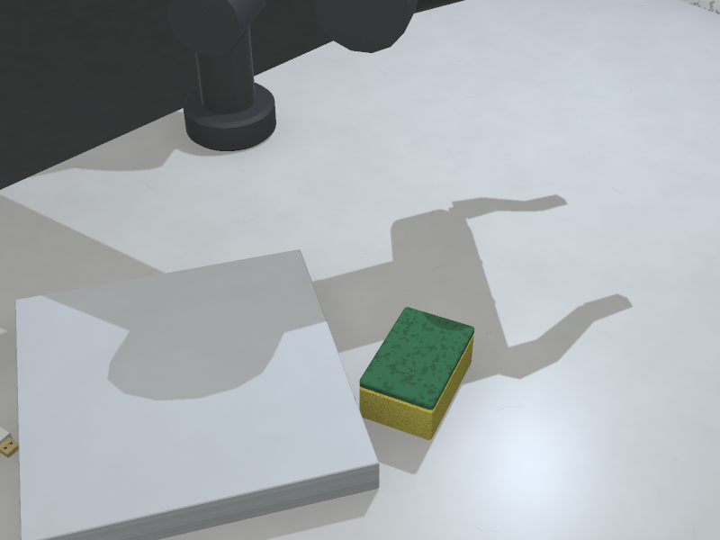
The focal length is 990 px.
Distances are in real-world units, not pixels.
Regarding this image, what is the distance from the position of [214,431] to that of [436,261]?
284 millimetres

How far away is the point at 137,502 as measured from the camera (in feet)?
2.179

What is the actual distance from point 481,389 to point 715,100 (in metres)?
0.529

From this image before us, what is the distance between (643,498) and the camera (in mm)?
701

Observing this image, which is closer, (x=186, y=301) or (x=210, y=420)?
(x=210, y=420)

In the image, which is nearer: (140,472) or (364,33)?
(140,472)

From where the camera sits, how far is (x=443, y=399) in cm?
73.9

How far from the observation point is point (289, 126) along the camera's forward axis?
107.3cm

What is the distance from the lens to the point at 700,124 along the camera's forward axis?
1.072 meters

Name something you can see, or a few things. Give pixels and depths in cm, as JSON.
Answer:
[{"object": "box", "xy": [183, 403], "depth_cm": 73.1}]

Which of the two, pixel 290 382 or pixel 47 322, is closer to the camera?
pixel 290 382

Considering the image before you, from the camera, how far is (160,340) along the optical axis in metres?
0.781

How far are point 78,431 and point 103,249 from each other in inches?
9.68

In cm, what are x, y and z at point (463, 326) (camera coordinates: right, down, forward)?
(8.1, 4.4, 77.6)

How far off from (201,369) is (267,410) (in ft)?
0.224

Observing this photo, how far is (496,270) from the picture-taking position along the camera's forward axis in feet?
2.918

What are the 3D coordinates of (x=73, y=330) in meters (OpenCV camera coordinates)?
(-0.228, 0.048, 0.790)

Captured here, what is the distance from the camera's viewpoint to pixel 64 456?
694 millimetres
